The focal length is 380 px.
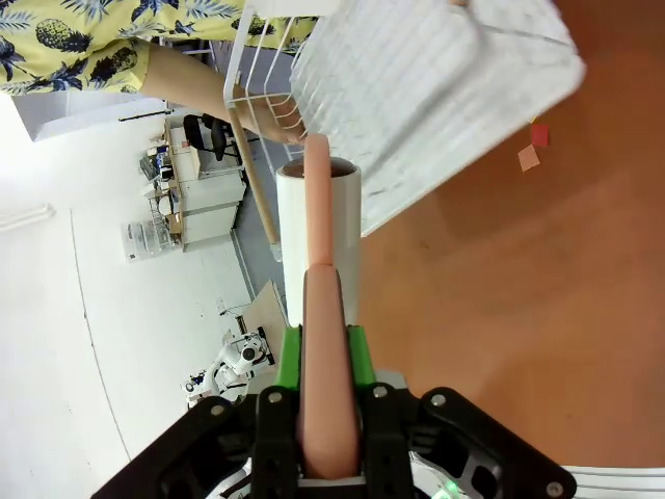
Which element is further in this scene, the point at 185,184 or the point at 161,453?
the point at 185,184

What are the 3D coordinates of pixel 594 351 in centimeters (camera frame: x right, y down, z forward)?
(29.9, 10.9, 34.7)

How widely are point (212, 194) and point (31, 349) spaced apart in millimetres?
3379

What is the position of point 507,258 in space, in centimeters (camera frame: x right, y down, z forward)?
(22.4, 0.2, 44.8)

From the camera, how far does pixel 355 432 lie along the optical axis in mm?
104

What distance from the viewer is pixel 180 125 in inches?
171.73

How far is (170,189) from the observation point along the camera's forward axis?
4503 millimetres

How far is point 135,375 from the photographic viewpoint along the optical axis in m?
4.431

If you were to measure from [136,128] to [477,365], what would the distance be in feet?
16.110

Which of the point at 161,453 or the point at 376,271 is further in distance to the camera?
the point at 376,271

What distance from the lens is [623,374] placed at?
312 millimetres

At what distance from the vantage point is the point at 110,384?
4238 millimetres

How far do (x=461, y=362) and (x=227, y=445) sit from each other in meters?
0.526

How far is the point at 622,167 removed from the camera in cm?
28.3

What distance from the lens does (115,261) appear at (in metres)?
4.679

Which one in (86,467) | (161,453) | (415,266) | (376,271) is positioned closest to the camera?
(161,453)

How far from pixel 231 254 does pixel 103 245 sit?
6.306 ft

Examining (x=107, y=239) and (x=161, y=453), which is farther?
(x=107, y=239)

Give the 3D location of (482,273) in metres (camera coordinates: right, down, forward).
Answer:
(0.207, 0.024, 0.493)

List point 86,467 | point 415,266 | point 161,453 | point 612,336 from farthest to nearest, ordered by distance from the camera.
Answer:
point 86,467 > point 415,266 > point 612,336 > point 161,453

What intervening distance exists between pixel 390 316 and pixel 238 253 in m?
5.037

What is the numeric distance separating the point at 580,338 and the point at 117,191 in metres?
5.733

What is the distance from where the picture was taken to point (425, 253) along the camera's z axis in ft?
1.958
